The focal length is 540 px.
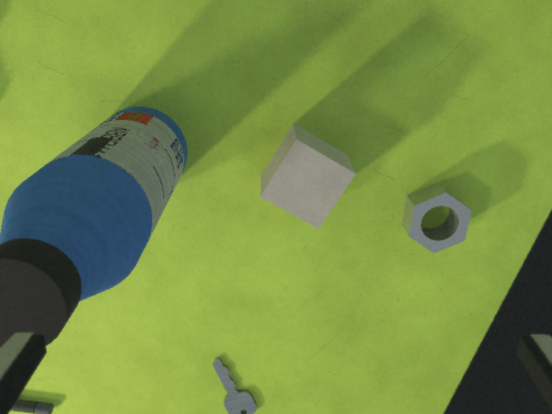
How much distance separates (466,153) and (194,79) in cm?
15.8

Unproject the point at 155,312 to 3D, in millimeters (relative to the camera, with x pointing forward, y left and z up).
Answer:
(338, 75, -66)

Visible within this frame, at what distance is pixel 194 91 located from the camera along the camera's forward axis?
287 mm

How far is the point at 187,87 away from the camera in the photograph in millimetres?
286

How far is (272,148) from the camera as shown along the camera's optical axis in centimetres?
30.0

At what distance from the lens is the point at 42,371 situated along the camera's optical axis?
1.159 feet

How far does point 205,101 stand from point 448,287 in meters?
0.185

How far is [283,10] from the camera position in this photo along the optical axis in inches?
10.71

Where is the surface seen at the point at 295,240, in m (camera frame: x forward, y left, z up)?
(0.321, -0.011, -0.020)

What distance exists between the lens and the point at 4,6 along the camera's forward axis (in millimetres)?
270

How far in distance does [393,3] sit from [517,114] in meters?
0.093

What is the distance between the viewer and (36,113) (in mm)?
291

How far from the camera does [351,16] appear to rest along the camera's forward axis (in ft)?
0.897
